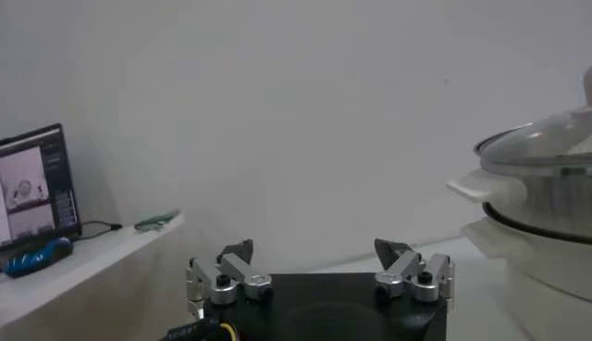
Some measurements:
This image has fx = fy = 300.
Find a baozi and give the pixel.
Can't see any baozi
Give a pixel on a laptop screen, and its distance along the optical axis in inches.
(x=32, y=186), 26.7 inches
